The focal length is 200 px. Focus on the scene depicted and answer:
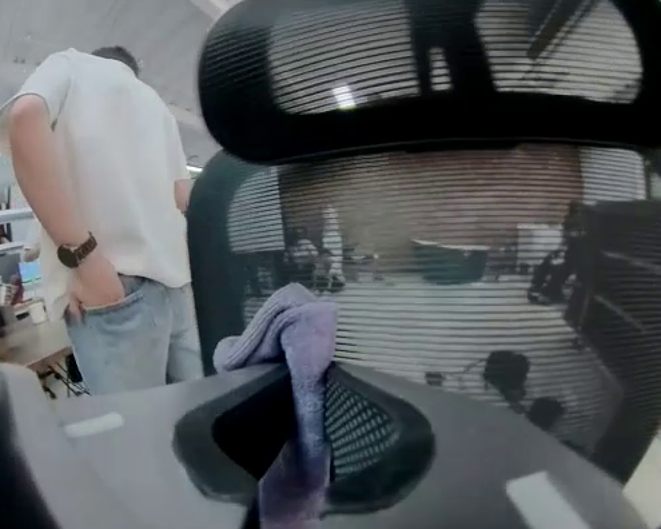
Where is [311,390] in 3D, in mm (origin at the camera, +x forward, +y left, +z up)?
(90, 8, -62)

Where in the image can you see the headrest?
(446, 56)

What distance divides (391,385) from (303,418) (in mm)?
49

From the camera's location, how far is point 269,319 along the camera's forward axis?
0.301 feet

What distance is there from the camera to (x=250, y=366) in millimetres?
86

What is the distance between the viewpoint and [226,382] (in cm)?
6.8

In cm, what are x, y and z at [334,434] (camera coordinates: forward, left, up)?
(8.5, -0.4, -8.5)

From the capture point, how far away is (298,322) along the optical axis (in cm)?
9.0

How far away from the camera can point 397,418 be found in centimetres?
5.6

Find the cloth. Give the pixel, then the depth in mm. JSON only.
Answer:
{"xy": [291, 338], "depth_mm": 90}

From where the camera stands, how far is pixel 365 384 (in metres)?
0.077

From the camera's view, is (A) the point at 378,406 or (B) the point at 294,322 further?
(B) the point at 294,322

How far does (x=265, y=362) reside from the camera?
0.092 metres

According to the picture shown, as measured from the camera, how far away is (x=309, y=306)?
9.4 cm

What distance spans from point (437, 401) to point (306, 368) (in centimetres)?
5.7
